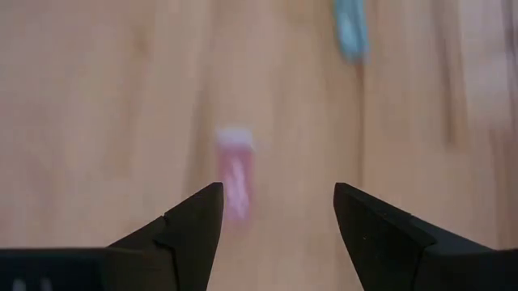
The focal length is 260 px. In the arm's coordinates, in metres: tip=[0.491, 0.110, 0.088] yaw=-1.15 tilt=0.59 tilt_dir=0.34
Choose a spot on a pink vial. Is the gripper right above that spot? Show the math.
Pink vial: at (235, 175)
Going straight down, the gripper lands at: (264, 198)
Gap right in the picture: about -0.022 m
Gap up in the picture: about 0.017 m
Picture right, in the arm's axes = (cos(yaw), sin(yaw)) = (cos(-1.15), sin(-1.15)) = (0.408, -0.913)
Picture up, in the arm's axes = (-sin(yaw), cos(yaw)) = (0.913, 0.408)
Move = gap right * picture right + gap up * picture up = -0.022 * (0.408, -0.913) + 0.017 * (0.913, 0.408) = (0.007, 0.027) m
Target = tip + move = (0.491, 0.110) + (0.007, 0.027) = (0.498, 0.137) m
Distance to move = sqrt(0.007^2 + 0.027^2) = 0.028 m
Lined up (within 0.02 m)? 0.028 >= 0.02, so no
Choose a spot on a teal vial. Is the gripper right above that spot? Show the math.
Teal vial: at (350, 30)
Going straight down, the gripper lands at: (264, 198)
Gap right in the picture: about 0.073 m
Gap up in the picture: about 0.141 m
Picture right, in the arm's axes = (cos(yaw), sin(yaw)) = (cos(-1.15), sin(-1.15)) = (0.408, -0.913)
Picture up, in the arm's axes = (-sin(yaw), cos(yaw)) = (0.913, 0.408)
Move = gap right * picture right + gap up * picture up = 0.073 * (0.408, -0.913) + 0.141 * (0.913, 0.408) = (0.159, -0.009) m
Target = tip + move = (0.491, 0.110) + (0.159, -0.009) = (0.650, 0.101) m
Distance to move = sqrt(0.159^2 + (-0.009)^2) = 0.159 m
Lined up (within 0.02 m)? 0.159 >= 0.02, so no
